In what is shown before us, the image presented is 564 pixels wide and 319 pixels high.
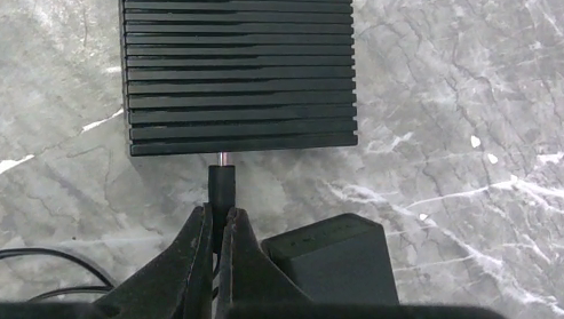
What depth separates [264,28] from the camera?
136 millimetres

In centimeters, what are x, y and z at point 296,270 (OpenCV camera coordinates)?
(0.4, 3.3, 14.8)

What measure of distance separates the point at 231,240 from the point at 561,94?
163 millimetres

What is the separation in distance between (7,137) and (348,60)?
0.103 m

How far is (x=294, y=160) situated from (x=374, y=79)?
4.1cm

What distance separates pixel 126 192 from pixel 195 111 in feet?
0.138

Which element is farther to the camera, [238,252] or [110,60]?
[110,60]

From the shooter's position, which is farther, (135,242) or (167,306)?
(135,242)

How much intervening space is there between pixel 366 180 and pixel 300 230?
1.24 inches

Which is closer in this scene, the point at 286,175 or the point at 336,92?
the point at 336,92

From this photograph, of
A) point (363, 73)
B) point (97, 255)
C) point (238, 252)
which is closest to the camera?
point (238, 252)

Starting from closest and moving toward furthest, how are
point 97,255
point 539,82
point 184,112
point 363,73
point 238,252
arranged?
point 238,252 → point 184,112 → point 97,255 → point 363,73 → point 539,82

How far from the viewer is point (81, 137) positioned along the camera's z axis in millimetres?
149

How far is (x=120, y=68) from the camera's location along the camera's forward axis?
0.151 m

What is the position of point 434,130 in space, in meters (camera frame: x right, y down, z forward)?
(0.056, -0.011, 0.190)

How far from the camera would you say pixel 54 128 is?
0.146 m

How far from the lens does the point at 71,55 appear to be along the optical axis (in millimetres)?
146

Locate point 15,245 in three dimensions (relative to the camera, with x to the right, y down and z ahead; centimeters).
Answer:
(-8.2, 2.6, 14.5)

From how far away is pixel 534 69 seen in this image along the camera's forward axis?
0.203 metres

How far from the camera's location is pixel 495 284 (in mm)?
205

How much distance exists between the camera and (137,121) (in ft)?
0.417

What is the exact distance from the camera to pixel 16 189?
14.4 centimetres

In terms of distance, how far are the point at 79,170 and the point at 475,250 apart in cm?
15.1
